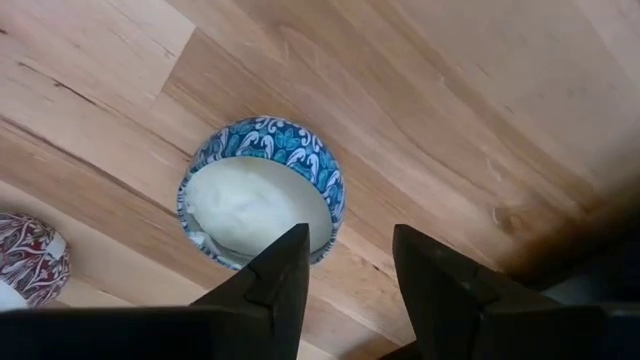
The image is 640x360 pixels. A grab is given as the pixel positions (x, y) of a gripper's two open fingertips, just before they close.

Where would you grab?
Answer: [[182, 138], [364, 202]]

